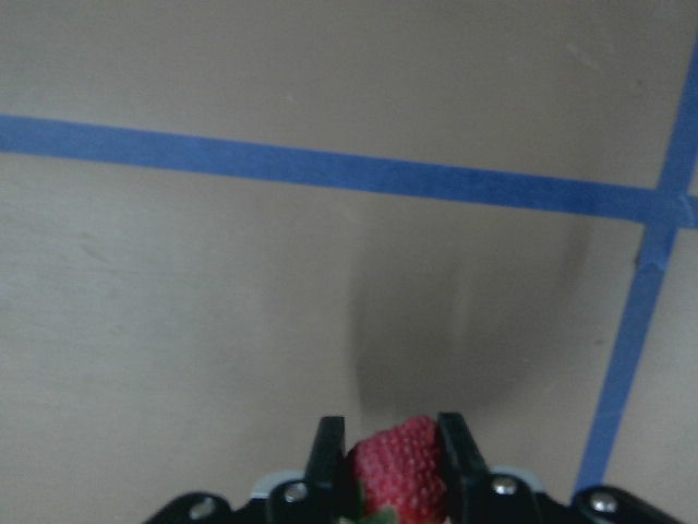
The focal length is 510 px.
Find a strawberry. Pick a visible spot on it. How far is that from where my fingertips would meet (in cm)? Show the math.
Where the fingertips would meet: pixel (389, 446), depth ≈ 16.0 cm
Strawberry: pixel (394, 464), depth ≈ 12.6 cm
Ahead = object depth - fingertip depth = 12.6 - 16.0 = -3.4 cm
Right of the fingertips ≈ -0.1 cm
Down from the fingertips ≈ -0.8 cm
Distance = sqrt(ahead^2 + right^2 + down^2) = sqrt((-3.4)^2 + (-0.1)^2 + (-0.8)^2) = 3.5 cm
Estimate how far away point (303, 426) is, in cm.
17.0
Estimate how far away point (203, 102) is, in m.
0.139
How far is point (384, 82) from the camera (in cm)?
13.9
